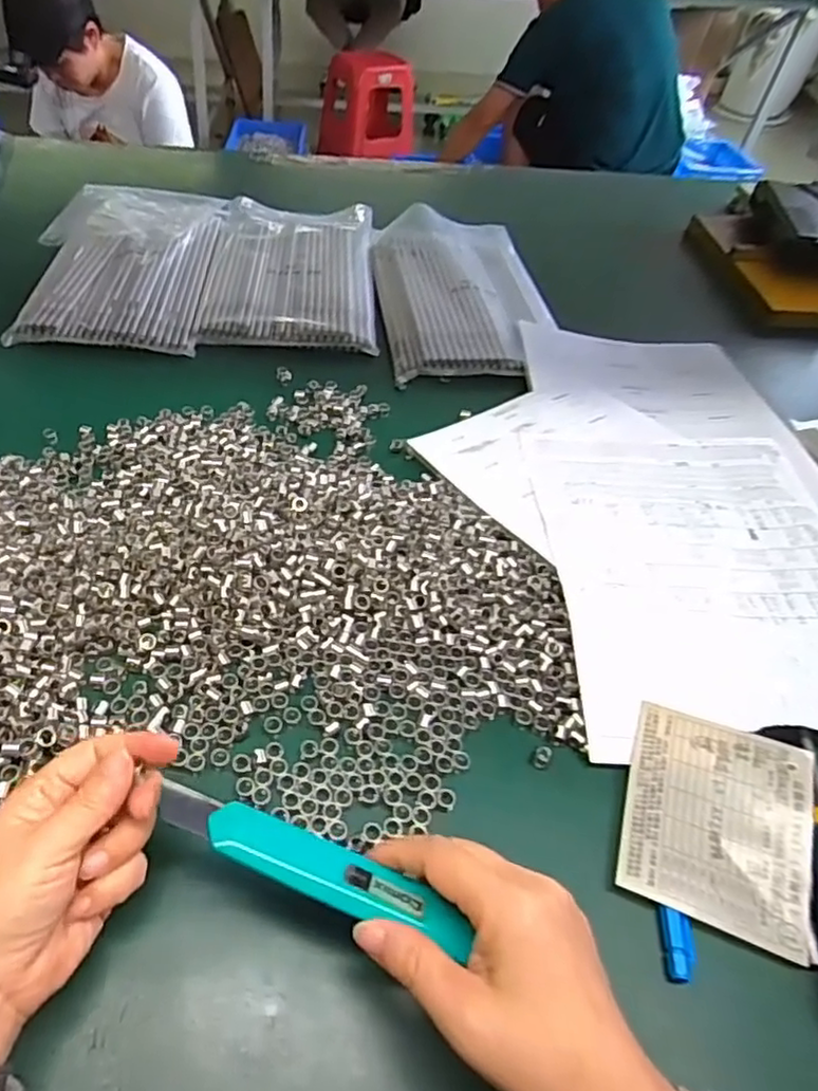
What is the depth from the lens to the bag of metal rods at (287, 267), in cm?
76.3
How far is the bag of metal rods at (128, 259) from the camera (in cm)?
75.2
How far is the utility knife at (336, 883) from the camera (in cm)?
28.6
